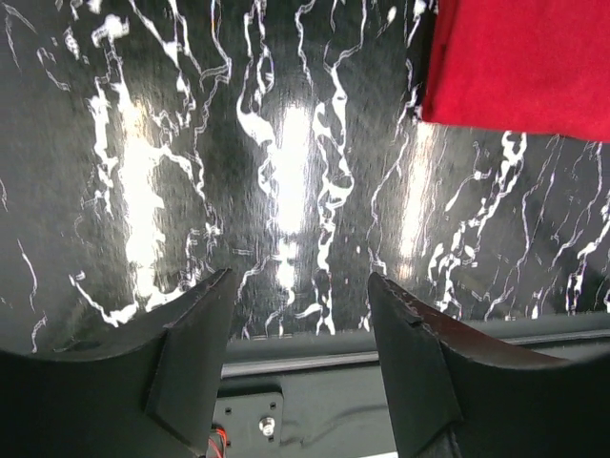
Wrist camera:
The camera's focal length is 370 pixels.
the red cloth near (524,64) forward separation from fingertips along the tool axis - 7.4 inches
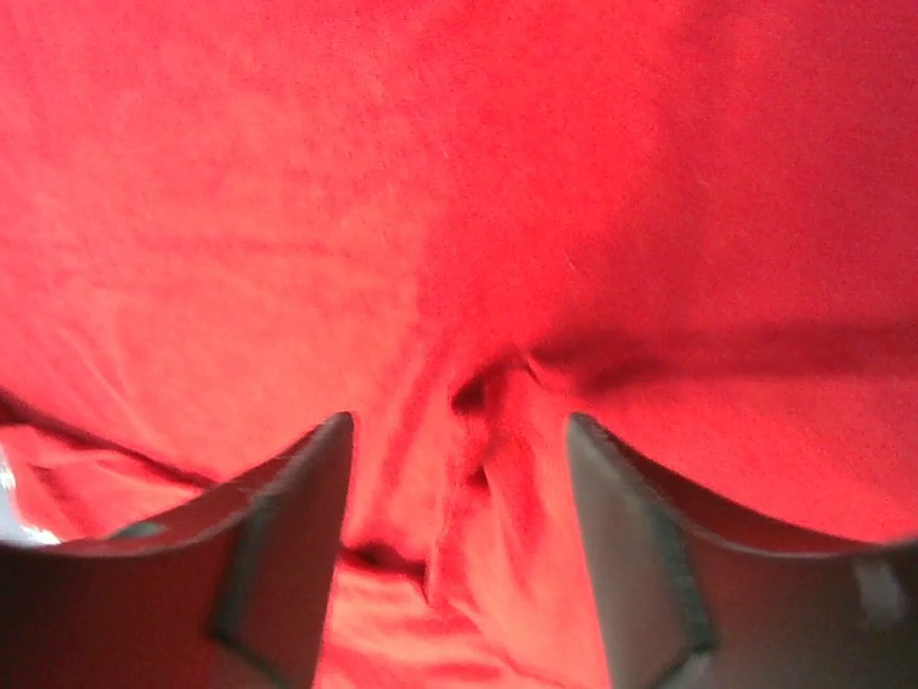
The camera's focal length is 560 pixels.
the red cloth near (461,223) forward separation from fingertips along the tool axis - 2.0 inches
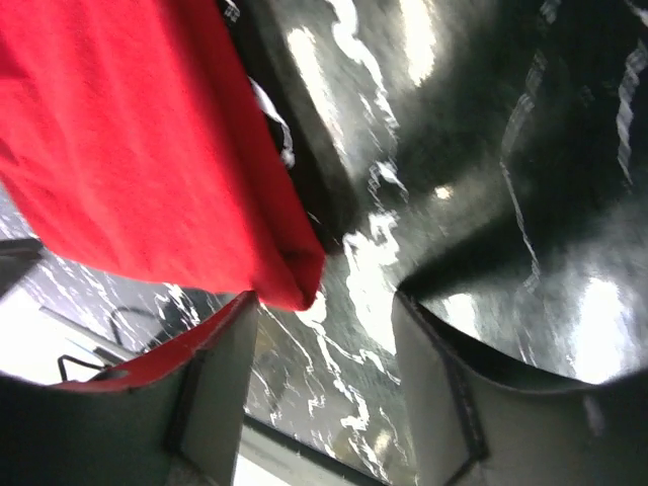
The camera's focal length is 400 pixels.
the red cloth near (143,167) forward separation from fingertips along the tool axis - 1.7 inches
